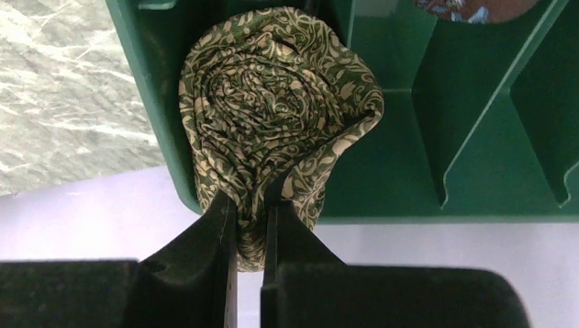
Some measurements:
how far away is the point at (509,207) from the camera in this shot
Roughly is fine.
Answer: 20 cm
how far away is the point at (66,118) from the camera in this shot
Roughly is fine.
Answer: 25 cm
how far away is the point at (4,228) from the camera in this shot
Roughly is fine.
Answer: 36 cm
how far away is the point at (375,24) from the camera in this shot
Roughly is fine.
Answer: 20 cm
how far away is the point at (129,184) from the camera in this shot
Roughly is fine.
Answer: 34 cm
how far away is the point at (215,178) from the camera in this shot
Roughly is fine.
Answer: 13 cm
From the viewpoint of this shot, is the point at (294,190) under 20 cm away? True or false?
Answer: true
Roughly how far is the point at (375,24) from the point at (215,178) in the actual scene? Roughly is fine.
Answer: 12 cm
